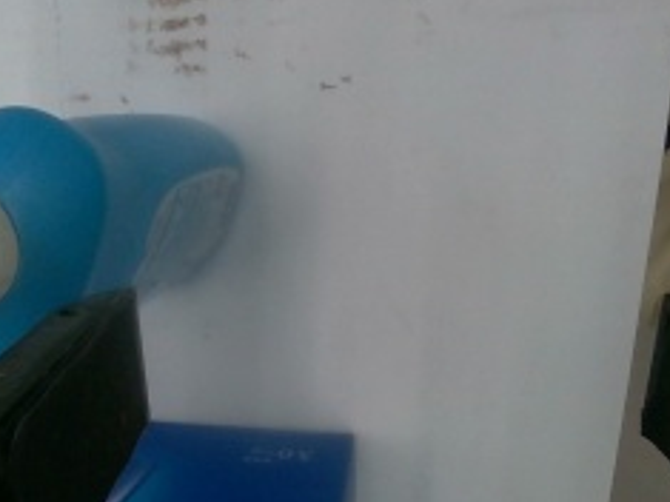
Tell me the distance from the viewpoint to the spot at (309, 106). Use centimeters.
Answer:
31.4 cm.
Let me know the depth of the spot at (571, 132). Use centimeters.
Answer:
It's about 30.7 cm away.
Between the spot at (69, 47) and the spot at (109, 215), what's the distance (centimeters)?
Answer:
18.9 cm or so.
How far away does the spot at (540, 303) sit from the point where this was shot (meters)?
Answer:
Close to 0.319 m.
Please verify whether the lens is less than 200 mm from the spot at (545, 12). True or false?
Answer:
false
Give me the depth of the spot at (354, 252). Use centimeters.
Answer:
32.1 cm from the camera.
